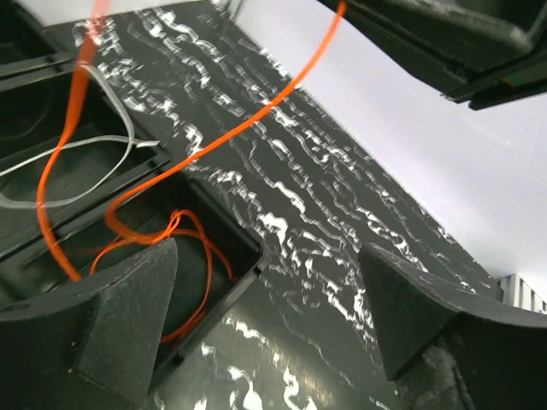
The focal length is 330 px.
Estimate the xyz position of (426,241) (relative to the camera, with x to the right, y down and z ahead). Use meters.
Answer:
(0.244, 0.053, 0.533)

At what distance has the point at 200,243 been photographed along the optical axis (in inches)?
13.39

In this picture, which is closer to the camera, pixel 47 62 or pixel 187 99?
pixel 47 62

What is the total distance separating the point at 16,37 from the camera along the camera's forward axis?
0.337 metres

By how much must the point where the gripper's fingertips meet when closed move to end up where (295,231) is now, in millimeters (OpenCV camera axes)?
(27, 9, 263)

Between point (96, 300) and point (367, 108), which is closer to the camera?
point (96, 300)

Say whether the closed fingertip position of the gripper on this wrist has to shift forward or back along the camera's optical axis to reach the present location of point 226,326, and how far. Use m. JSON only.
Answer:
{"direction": "forward", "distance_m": 0.166}

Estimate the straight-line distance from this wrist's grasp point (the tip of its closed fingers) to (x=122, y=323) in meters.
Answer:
0.071

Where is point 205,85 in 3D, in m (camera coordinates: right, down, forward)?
(-0.096, -0.170, 0.461)

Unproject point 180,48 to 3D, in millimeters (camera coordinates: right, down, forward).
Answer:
(-135, -230, 475)

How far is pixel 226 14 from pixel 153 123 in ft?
1.000

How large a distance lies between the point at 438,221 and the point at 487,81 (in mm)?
512

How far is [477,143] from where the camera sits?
52.7 centimetres

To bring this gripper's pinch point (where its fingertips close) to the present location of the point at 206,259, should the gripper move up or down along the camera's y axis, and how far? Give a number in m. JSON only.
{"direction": "down", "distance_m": 0.032}

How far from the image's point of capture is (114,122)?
1.061 ft

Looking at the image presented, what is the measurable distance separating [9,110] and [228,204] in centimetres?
21.2

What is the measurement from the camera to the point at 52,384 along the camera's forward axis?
0.215ft

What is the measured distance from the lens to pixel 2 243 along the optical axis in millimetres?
195

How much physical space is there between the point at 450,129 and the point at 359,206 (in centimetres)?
20.7

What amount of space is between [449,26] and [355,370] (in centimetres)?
34.9

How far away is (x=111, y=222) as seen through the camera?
0.259m

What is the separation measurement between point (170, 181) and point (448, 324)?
0.262m

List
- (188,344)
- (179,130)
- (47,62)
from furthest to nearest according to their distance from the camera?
(179,130)
(47,62)
(188,344)

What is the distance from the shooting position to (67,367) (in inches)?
2.65

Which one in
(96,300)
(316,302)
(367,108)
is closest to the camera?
(96,300)

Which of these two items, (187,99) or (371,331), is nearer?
(371,331)

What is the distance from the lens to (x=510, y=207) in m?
0.555
